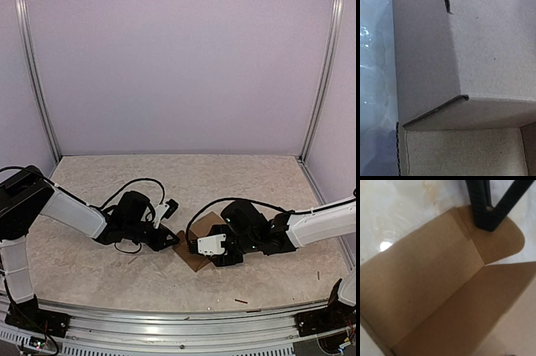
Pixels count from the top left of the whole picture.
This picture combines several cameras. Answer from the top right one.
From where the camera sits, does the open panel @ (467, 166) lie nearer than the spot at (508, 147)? Yes.
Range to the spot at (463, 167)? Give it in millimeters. Roughly 130 millimeters from the viewpoint.
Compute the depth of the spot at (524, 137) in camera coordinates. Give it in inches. 6.6 inches.
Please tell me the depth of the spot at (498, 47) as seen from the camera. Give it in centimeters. Its depth is about 9.6 centimeters.
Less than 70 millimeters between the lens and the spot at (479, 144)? No.
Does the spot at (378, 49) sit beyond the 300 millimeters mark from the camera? No.
